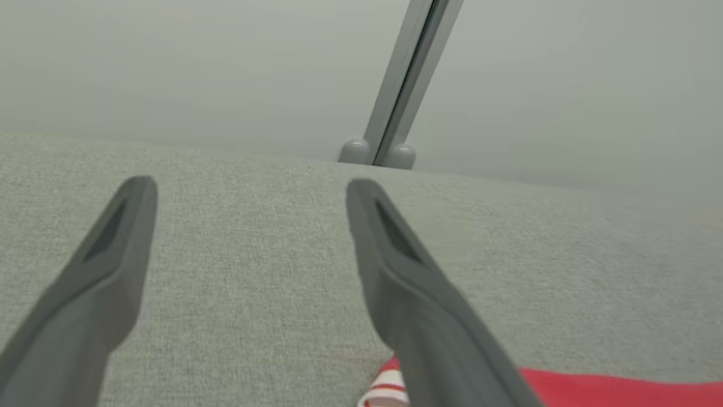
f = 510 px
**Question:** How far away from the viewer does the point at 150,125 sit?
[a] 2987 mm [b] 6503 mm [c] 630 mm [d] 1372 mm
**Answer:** [c]

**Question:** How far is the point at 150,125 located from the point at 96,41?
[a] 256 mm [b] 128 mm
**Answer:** [b]

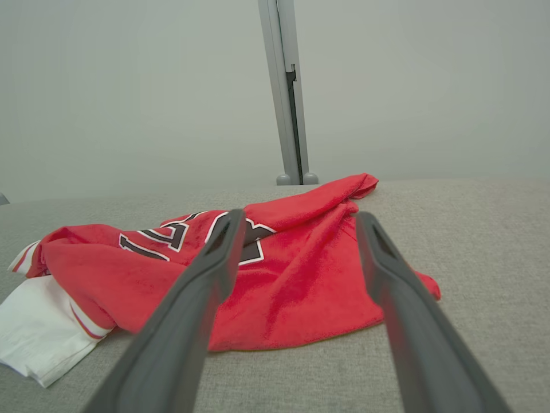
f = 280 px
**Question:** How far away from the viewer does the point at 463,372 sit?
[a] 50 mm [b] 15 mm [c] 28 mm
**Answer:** [a]

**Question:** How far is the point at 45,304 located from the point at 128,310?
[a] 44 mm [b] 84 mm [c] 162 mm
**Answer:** [b]

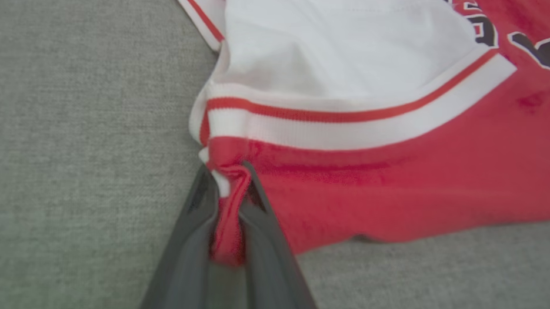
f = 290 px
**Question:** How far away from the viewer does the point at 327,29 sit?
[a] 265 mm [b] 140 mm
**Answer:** [b]

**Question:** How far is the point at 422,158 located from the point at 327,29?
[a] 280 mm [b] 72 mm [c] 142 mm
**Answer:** [b]

